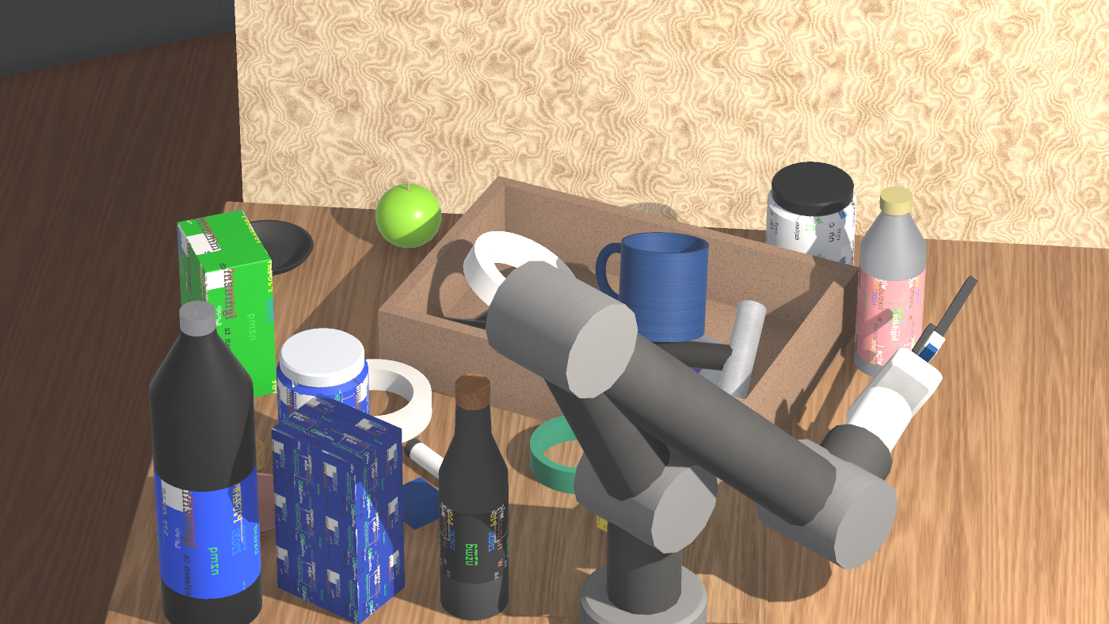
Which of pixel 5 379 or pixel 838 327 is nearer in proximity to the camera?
pixel 838 327

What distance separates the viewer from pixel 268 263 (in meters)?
3.97

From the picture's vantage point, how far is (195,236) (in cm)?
400.3

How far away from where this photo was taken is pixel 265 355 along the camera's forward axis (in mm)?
4028

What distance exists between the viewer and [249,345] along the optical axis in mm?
4015

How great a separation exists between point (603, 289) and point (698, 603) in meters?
0.45

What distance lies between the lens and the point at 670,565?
3702 mm

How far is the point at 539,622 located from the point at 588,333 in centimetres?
41.1

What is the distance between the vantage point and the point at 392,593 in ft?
12.45

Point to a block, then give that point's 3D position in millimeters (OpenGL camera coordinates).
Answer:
(420, 503), at (-120, -171, -3868)

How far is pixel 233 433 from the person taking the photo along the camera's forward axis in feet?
11.96

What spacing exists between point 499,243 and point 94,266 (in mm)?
1908

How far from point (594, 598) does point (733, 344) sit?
1.195ft

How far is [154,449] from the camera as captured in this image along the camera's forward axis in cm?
367.5

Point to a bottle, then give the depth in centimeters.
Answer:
(205, 477), 365.9 centimeters

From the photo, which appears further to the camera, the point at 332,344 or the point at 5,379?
the point at 5,379

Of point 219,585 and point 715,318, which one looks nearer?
point 219,585

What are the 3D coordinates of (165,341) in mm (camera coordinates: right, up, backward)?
(-519, -40, -5759)

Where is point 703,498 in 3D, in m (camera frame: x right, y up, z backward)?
(0.127, -0.159, -3.673)
